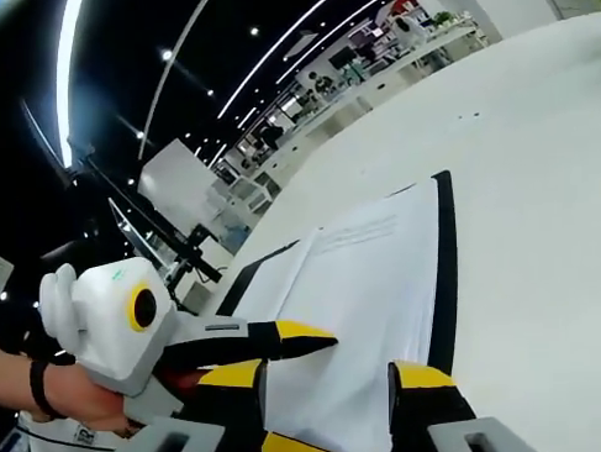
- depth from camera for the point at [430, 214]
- Approximately 8.9 inches.
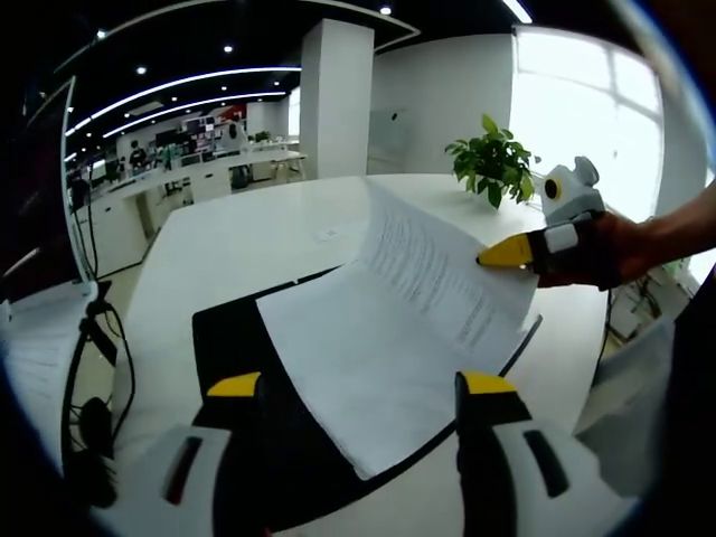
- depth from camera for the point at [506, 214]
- Approximately 32.4 inches.
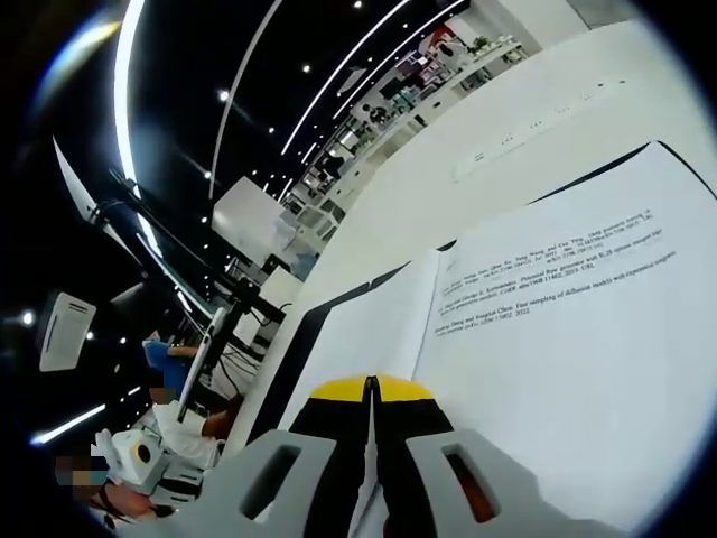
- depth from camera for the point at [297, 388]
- Approximately 9.9 inches.
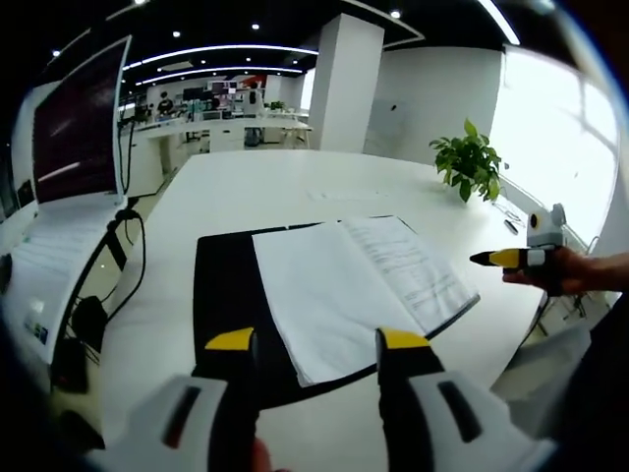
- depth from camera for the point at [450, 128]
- Approximately 79.6 inches.
